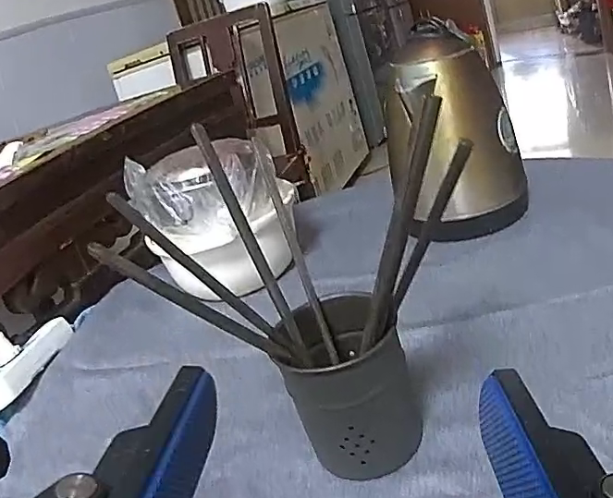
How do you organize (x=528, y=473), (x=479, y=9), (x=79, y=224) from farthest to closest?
(x=479, y=9), (x=79, y=224), (x=528, y=473)

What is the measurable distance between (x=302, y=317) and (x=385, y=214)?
39.0cm

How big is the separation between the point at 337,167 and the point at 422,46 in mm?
1986

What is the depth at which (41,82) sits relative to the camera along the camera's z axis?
1860 millimetres

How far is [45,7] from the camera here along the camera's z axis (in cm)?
186.7

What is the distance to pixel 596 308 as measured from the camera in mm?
436

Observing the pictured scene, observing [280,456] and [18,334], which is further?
[18,334]

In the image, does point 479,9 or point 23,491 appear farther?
point 479,9

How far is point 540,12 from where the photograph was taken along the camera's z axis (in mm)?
4305

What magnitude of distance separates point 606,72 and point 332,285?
3.56 meters

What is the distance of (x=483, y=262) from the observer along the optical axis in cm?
56.3

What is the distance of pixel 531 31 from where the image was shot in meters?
4.42

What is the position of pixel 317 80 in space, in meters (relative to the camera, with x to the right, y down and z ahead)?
(0.045, -0.743, 2.450)

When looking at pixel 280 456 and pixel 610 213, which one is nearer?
pixel 280 456

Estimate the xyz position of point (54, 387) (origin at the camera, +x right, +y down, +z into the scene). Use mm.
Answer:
(-277, 152, 568)

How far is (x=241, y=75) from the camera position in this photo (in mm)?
1767

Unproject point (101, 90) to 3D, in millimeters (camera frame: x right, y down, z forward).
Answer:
(-831, -630, 2127)

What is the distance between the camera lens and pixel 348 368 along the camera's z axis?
316 millimetres

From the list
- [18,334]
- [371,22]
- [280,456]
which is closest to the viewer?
[280,456]

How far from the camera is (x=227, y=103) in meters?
1.08

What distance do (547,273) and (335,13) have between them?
2695 mm

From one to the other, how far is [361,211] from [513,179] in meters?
0.23

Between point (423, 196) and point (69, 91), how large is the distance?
1796 mm
